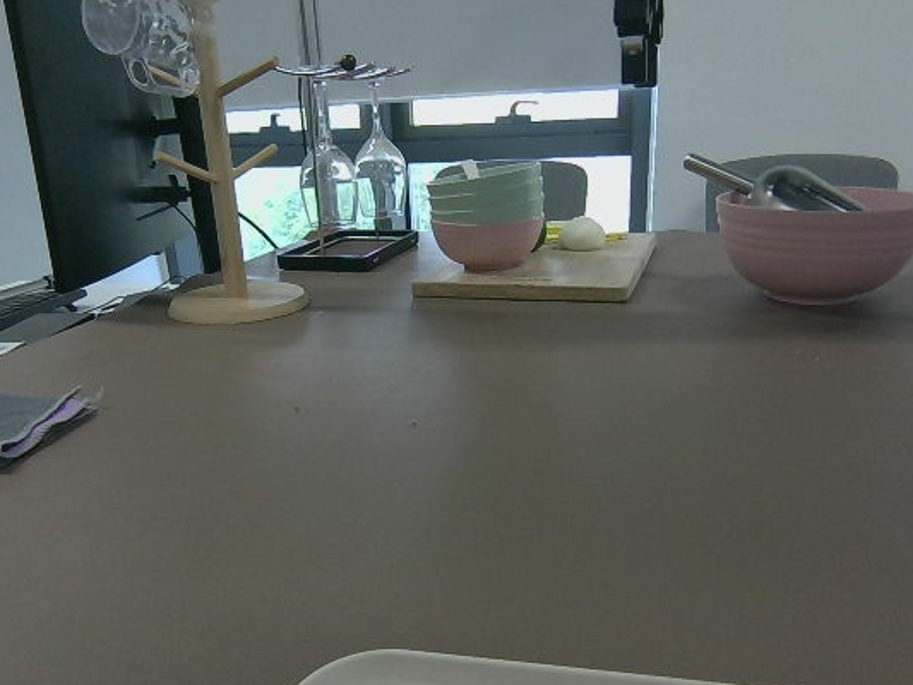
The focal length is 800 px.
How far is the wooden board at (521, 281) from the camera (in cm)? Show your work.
Actual size ≈ 26.4 cm
Opposite edges: (416, 296), (645, 264)
Size in pixels = √((645 − 416)² + (296 − 264)²) = 231 px
Distance from the camera = focal length × actual size / size in pixels = 800 × 26.4 / 231 = 91.4 cm
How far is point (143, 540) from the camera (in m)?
0.41
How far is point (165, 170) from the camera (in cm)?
107.9
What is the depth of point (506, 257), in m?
0.89
